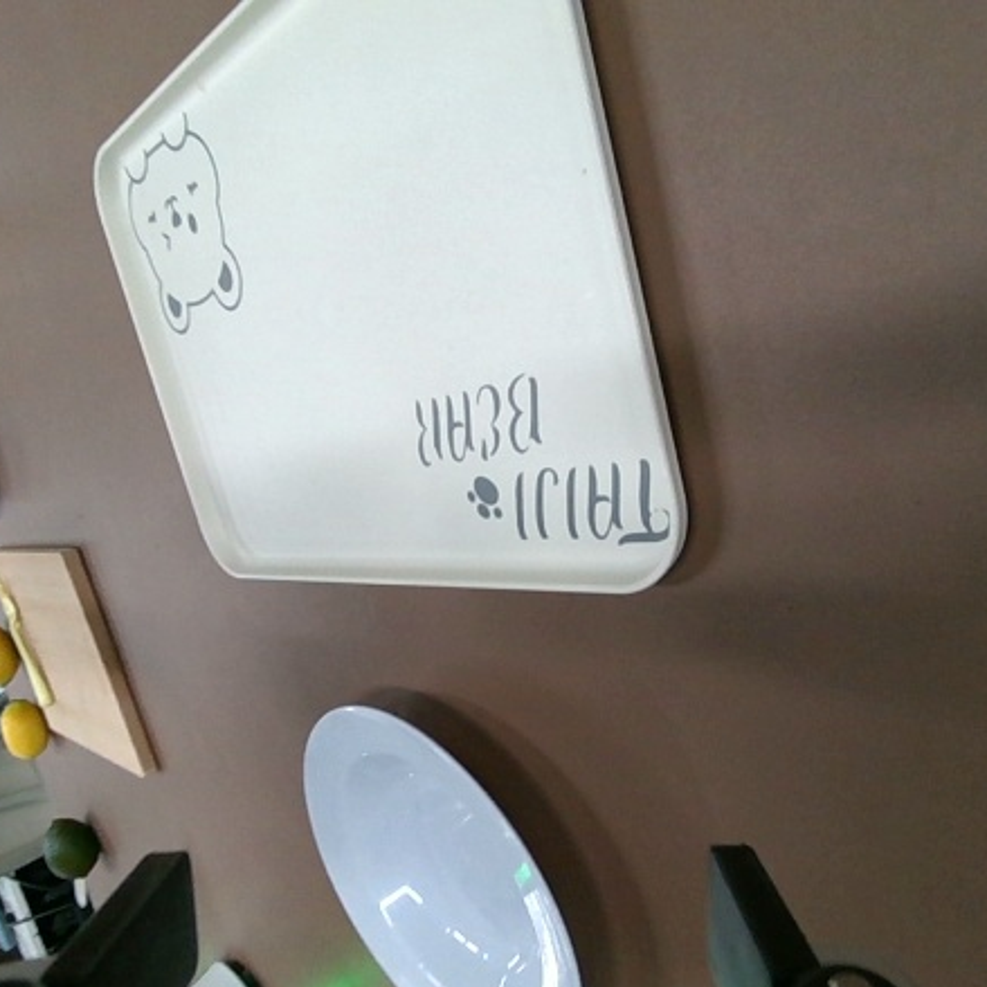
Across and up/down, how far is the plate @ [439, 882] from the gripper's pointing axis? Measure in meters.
left by 0.028 and down by 0.177
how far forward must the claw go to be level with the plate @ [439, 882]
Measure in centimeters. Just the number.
32.5
